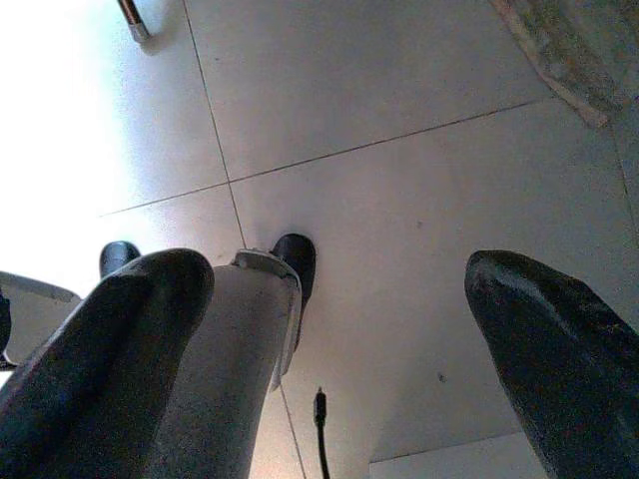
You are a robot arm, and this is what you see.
How far back from the lens is point 183,301?
(1) 0.09 m
(2) 0.05 m
Answer:
1
Order point 17,177 and point 496,255 by distance to the camera: which is closest?
(1) point 496,255
(2) point 17,177
Answer:
1
Can you measure point 17,177 to point 183,301?
(1) 0.35 m
(2) 0.73 m
(3) 0.17 m
(4) 0.08 m
Answer:
2
